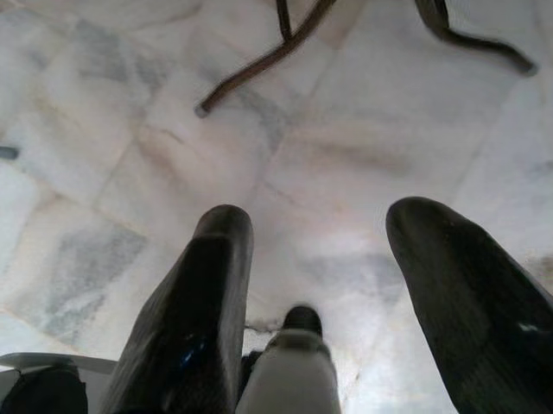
**Question:** For this image, determine the depth of the pale marble floor seen at <130, 129>.
**Answer:** The z-distance from the camera to the pale marble floor seen at <130, 129> is 0.725 m.

**Question:** distance the pale marble floor seen at <130, 129> and the surface at <93, 241>
**Answer:** The pale marble floor seen at <130, 129> and the surface at <93, 241> are 0.240 m apart.

**Question:** How far is the surface at <169, 235> from me, looking through this camera?
**Answer:** Seen from the camera, the surface at <169, 235> lies at a depth of 0.666 m.

**Question:** Which of the surface at <174, 30> and the surface at <93, 241> is at the greater distance from the camera?
**Answer:** Seen from the camera, of the surface at <174, 30> and the surface at <93, 241> the further one is the surface at <174, 30>.

**Question:** How far away does the surface at <3, 166> sit from the point where this was shot?
**Answer:** The scene depth at the surface at <3, 166> is 0.740 m.

**Question:** What's the camera depth reading for the surface at <362, 272>?
**Answer:** In camera coordinates, the surface at <362, 272> has a depth of 0.618 m.

